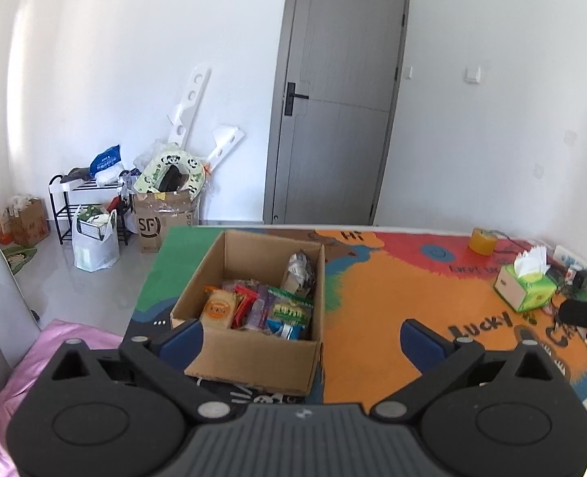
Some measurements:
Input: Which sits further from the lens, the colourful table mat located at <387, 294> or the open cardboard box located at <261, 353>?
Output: The colourful table mat
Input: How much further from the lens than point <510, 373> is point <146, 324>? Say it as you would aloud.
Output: Thirty-three centimetres
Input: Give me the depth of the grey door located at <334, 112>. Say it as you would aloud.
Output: One hundred ninety-four centimetres
